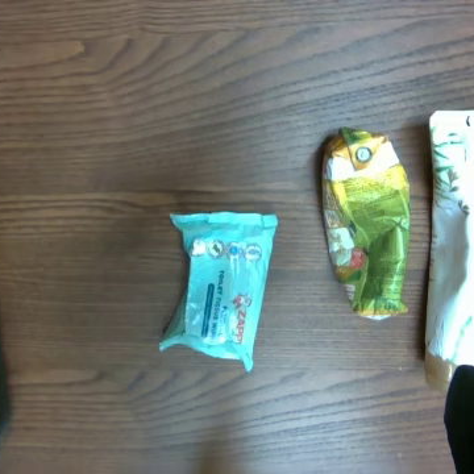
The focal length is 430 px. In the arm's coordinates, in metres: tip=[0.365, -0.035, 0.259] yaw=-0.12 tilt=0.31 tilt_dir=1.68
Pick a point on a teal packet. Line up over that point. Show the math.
Teal packet: pixel (228, 237)
Spot straight below the gripper: (234, 233)
Error right in the picture ~ -0.005 m
Error up in the picture ~ -0.004 m
Picture right, in the arm's axes = (cos(yaw), sin(yaw)) = (cos(-0.12), sin(-0.12)) = (0.993, -0.120)
Picture up, in the arm's axes = (-sin(yaw), cos(yaw)) = (0.120, 0.993)
Move = error right * picture right + error up * picture up = -0.005 * (0.993, -0.120) + (-0.004) * (0.120, 0.993) = (-0.005, -0.003) m
Goal = tip + move = (0.365, -0.035) + (-0.005, -0.003) = (0.360, -0.038) m
Length of the move = sqrt((-0.005)**2 + (-0.003)**2) = 0.006 m
Lined up before moving (within 0.02 m)? 0.006 < 0.02, so yes
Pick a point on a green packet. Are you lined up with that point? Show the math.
Green packet: pixel (365, 179)
Spot straight below the gripper: (234, 233)
Error right in the picture ~ 0.089 m
Error up in the picture ~ 0.044 m
Picture right, in the arm's axes = (cos(yaw), sin(yaw)) = (cos(-0.12), sin(-0.12)) = (0.993, -0.120)
Picture up, in the arm's axes = (-sin(yaw), cos(yaw)) = (0.120, 0.993)
Move = error right * picture right + error up * picture up = 0.089 * (0.993, -0.120) + 0.044 * (0.120, 0.993) = (0.094, 0.033) m
Goal = tip + move = (0.365, -0.035) + (0.094, 0.033) = (0.459, -0.002) m
Length of the move = sqrt(0.094**2 + 0.033**2) = 0.100 m
Lined up (within 0.02 m)? 0.100 >= 0.02, so no
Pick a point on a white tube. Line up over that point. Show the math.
White tube: pixel (462, 340)
Spot straight below the gripper: (234, 233)
Error right in the picture ~ 0.169 m
Error up in the picture ~ -0.070 m
Picture right, in the arm's axes = (cos(yaw), sin(yaw)) = (cos(-0.12), sin(-0.12)) = (0.993, -0.120)
Picture up, in the arm's axes = (-sin(yaw), cos(yaw)) = (0.120, 0.993)
Move = error right * picture right + error up * picture up = 0.169 * (0.993, -0.120) + (-0.070) * (0.120, 0.993) = (0.159, -0.090) m
Goal = tip + move = (0.365, -0.035) + (0.159, -0.090) = (0.524, -0.125) m
Length of the move = sqrt(0.159**2 + (-0.090)**2) = 0.183 m
Lined up before moving (within 0.02 m)? 0.183 >= 0.02, so no
